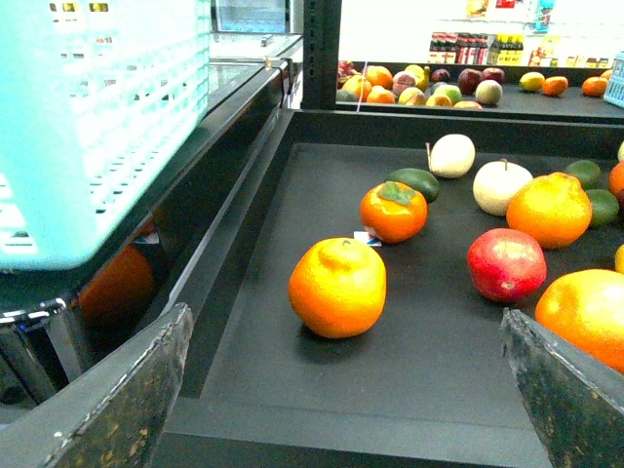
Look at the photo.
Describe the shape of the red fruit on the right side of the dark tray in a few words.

round, like a ball

Along the line the hand is pointing, how far ahead of the fingertips does the spot seen at (98,127) lie? Use centimetres.

The forward offset of the spot seen at (98,127) from the gripper's fingertips along the tool axis is 14.1 cm.

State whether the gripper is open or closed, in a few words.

it is open

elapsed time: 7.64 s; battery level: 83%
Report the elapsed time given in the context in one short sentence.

The elapsed time is 7.64 s.

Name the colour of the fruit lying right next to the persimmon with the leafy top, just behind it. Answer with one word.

green

